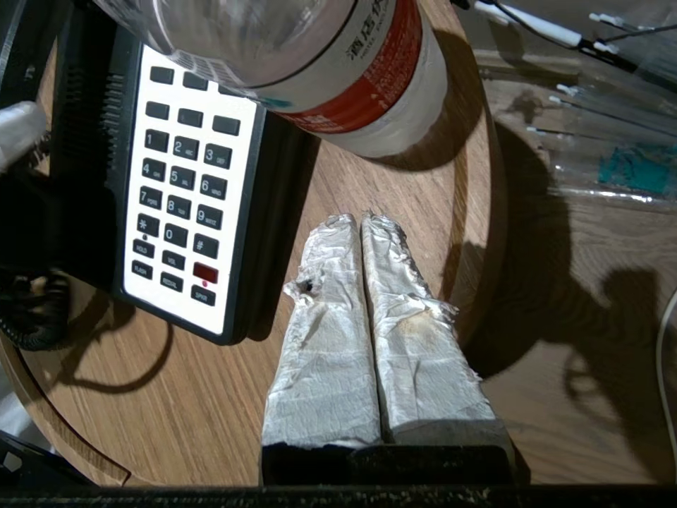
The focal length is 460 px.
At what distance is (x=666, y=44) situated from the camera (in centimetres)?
48.7

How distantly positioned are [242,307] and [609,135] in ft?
1.846

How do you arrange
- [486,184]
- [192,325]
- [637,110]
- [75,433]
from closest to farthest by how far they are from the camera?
[486,184] → [192,325] → [75,433] → [637,110]

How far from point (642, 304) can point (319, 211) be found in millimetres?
656

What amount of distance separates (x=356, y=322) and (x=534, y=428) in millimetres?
813

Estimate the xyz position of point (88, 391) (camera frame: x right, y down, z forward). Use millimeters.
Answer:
(-184, 101, 323)

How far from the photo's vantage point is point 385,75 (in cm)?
14.8

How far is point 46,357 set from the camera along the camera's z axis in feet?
1.119

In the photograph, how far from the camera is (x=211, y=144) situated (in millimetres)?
218

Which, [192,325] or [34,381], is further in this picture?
[34,381]

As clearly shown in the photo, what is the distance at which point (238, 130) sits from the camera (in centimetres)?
21.2

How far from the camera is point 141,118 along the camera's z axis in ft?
0.778

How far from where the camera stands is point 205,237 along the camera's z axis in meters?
0.229

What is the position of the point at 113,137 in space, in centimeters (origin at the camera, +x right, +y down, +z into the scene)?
(-12.5, -6.5, 24.7)

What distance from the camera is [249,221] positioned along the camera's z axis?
218 mm

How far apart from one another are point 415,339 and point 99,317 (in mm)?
298

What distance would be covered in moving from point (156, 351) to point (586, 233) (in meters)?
0.667

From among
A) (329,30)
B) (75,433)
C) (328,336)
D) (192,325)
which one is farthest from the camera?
(75,433)

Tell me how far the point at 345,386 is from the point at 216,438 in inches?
9.36

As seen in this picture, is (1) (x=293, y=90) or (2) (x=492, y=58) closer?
(1) (x=293, y=90)

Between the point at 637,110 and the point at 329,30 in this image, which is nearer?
the point at 329,30

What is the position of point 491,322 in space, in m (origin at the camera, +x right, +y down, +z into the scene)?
(0.262, 0.117, 0.793)

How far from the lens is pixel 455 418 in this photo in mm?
73
